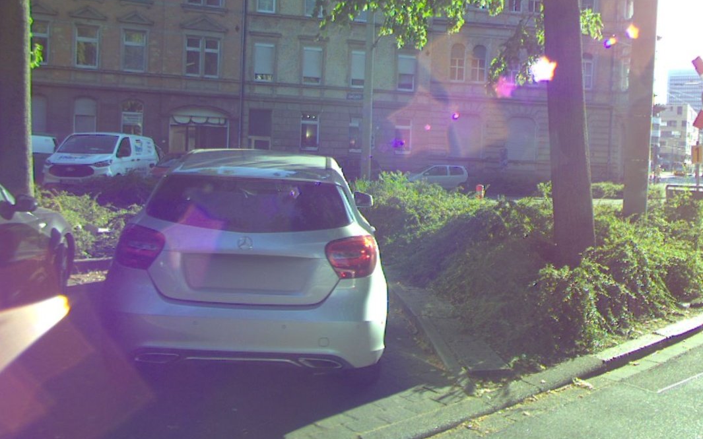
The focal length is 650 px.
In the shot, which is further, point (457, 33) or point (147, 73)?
point (457, 33)

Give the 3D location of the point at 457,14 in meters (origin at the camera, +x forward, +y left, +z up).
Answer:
(10.05, -1.68, 3.10)

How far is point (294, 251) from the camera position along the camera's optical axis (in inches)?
147

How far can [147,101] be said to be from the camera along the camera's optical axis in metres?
33.1

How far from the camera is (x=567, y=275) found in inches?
229

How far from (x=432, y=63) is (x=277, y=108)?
9.62 metres

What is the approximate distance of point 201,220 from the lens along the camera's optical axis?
12.3ft

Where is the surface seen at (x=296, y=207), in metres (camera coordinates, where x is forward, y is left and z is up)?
(4.05, 0.35, 0.07)

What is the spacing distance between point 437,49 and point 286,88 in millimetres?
9308

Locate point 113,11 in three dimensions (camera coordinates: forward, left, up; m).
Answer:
(32.01, 12.02, 10.08)

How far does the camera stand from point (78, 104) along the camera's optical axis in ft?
105

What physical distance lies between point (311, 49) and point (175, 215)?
33.4 m

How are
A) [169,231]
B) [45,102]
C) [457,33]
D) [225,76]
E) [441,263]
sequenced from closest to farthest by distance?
1. [169,231]
2. [441,263]
3. [45,102]
4. [225,76]
5. [457,33]

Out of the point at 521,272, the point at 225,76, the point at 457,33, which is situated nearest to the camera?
the point at 521,272

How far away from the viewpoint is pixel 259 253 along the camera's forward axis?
148 inches

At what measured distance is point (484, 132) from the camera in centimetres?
3875

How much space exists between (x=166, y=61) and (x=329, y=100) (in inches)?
358

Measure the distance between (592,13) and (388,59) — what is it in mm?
30311

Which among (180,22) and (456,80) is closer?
(180,22)

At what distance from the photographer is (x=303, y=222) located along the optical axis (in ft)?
12.6

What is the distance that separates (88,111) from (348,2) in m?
29.7

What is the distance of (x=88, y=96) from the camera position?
32.2 m

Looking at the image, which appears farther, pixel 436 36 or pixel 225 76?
pixel 436 36
